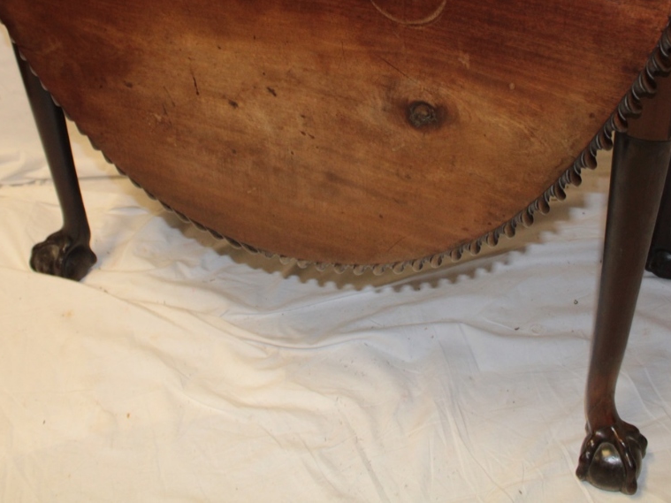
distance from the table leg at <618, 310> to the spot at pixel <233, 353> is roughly 2.1 feet
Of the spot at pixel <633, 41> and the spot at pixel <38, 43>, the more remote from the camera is the spot at pixel <38, 43>.
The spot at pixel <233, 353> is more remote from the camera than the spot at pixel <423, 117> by 1.4 feet.
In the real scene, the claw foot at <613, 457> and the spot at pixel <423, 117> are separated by 1.8 feet, point to point.
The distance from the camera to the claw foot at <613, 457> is 6.2 feet.
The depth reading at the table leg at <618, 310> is 6.0 feet.
